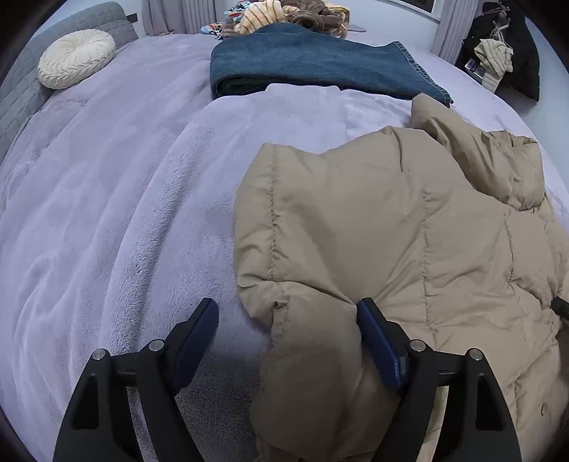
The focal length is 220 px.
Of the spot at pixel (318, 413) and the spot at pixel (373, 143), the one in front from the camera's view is the spot at pixel (318, 413).
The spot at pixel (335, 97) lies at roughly 22.7 cm from the camera.
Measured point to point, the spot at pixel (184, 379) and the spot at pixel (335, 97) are 30.0 cm apart.
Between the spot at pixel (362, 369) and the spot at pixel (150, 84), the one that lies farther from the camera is the spot at pixel (150, 84).
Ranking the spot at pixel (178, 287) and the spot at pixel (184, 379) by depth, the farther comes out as the spot at pixel (178, 287).
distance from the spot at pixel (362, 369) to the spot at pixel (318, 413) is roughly 2.7 cm
